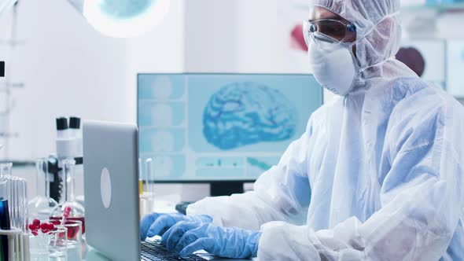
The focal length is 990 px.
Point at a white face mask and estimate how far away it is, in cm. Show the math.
Location: (333, 66)
Edge pixels: (311, 38), (351, 90)
Size in pixels = √((351 - 311)² + (90 - 38)²) = 66 px
Real size ≈ 12.5 cm
Depth = focal length · real size / size in pixels = 990 · 12.5 / 66 = 187.5 cm
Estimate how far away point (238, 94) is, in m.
2.334
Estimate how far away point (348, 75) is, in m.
1.907
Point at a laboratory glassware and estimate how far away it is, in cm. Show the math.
Location: (42, 193)
Edge pixels: (41, 218), (43, 158)
Size in pixels = √((43 - 41)² + (218 - 158)²) = 60 px
Real size ≈ 13.3 cm
Depth = focal length · real size / size in pixels = 990 · 13.3 / 60 = 219.4 cm
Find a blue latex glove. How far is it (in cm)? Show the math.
Location: (211, 240)
Edge pixels: (163, 236), (257, 244)
Size in pixels = √((257 - 163)² + (244 - 236)²) = 94 px
Real size ≈ 16.7 cm
Depth = focal length · real size / size in pixels = 990 · 16.7 / 94 = 175.9 cm
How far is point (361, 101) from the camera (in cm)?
192.9
